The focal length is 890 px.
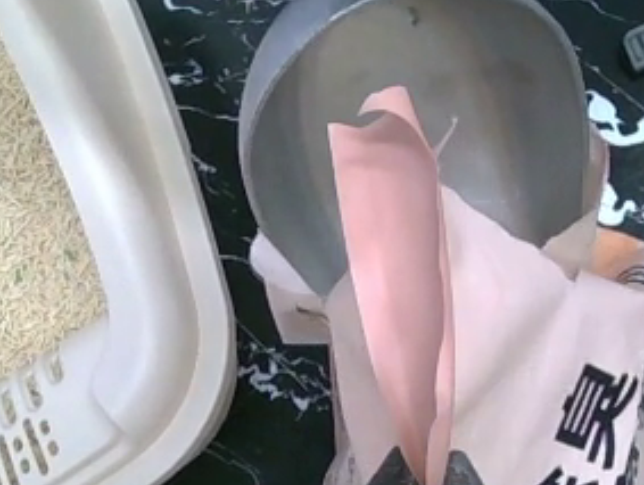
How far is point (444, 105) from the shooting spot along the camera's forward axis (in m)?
0.202

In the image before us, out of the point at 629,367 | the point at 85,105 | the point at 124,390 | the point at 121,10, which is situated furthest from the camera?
the point at 121,10

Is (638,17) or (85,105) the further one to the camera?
(638,17)

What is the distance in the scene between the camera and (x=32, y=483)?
0.343 metres

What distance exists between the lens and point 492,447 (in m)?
0.168

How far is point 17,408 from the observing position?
362 mm

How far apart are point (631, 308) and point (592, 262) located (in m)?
0.014

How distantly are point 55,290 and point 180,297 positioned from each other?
13.8cm

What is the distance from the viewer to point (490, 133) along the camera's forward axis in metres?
0.205

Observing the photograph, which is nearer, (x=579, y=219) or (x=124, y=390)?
(x=579, y=219)

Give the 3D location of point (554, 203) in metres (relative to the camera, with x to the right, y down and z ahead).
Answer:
(0.055, -0.009, 0.207)

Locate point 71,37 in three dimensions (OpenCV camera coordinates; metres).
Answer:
(-0.097, -0.079, 0.378)

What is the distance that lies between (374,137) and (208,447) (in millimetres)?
319

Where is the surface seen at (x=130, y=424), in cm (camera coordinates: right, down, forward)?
(-7.1, 6.8, 33.7)

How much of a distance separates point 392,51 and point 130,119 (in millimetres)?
214

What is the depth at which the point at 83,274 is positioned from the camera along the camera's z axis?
467 mm

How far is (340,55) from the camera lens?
18.9 centimetres

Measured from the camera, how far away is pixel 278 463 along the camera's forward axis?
0.414 meters

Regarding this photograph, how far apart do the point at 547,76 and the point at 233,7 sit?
332 mm

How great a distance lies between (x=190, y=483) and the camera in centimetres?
42.3

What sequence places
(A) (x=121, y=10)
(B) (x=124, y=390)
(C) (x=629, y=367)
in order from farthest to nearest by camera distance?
(A) (x=121, y=10) > (B) (x=124, y=390) > (C) (x=629, y=367)

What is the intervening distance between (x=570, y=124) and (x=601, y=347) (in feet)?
0.172
